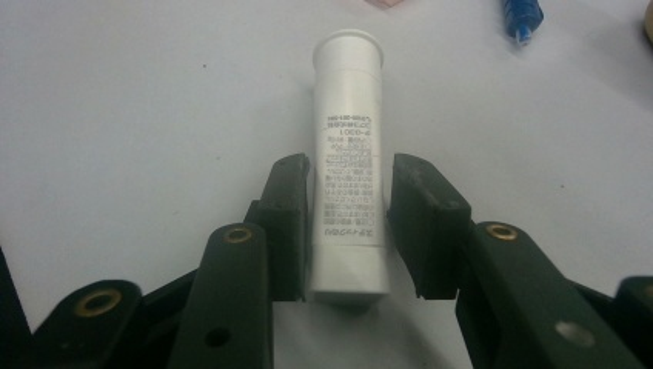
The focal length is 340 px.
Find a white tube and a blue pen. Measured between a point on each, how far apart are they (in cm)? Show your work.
White tube: pixel (350, 269), depth ≈ 7.8 cm
Blue pen: pixel (527, 20), depth ≈ 15.2 cm
Gap in the image plane ≈ 12.8 cm
Depth gap = 15.2 - 7.8 = 7.4 cm
Straight-line distance = √(gap in the image plane² + depth gap²) = √(12.8² + 7.4²) = 14.8 cm
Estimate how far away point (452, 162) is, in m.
0.121
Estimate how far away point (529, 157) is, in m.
0.124
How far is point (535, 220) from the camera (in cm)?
11.1
